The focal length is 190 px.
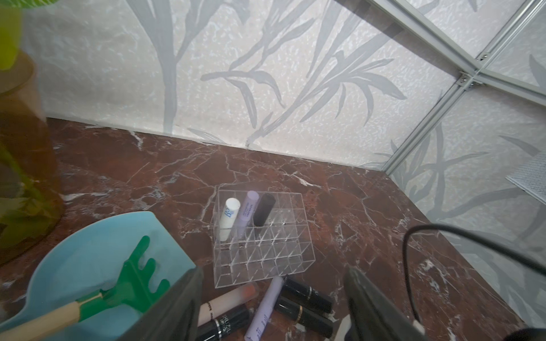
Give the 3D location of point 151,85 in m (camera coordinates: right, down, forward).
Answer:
(-0.251, -0.164, 0.397)

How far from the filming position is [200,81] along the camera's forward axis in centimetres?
41.9

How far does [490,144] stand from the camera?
556 mm

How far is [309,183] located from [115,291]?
1.351 feet

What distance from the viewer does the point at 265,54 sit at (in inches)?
16.65

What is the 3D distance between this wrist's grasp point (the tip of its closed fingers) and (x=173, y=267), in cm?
20.8

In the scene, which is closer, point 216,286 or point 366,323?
point 366,323

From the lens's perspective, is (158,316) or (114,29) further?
(114,29)

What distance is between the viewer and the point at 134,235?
10.06 inches

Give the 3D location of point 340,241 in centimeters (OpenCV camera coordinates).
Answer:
(14.2, 13.9, 39.7)

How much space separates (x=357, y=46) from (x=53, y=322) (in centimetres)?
64.0

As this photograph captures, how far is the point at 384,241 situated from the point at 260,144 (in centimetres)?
39.3

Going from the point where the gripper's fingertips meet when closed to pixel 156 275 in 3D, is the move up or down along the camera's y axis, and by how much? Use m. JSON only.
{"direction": "down", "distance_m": 0.071}

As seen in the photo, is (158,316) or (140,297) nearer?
(158,316)

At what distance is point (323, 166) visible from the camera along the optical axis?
60.1cm

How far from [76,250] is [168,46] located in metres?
0.343

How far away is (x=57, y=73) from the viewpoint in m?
0.344

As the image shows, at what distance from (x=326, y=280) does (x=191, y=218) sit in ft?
0.792

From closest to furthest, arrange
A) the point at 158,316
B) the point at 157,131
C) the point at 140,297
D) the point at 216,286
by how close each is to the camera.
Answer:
the point at 158,316 < the point at 140,297 < the point at 216,286 < the point at 157,131

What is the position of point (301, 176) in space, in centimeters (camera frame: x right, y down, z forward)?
(7.9, 1.8, 51.3)

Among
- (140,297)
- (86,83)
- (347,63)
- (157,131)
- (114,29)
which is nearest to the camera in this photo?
(140,297)

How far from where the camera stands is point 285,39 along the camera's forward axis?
41.6 cm

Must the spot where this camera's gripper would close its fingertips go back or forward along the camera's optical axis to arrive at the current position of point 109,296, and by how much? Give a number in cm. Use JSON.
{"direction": "forward", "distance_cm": 9.8}

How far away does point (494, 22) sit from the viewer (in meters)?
0.518

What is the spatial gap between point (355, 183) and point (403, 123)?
29.9 centimetres

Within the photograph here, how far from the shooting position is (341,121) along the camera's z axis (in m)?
0.602

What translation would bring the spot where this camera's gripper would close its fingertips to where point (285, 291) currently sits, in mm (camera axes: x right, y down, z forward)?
(20, 114, 180)
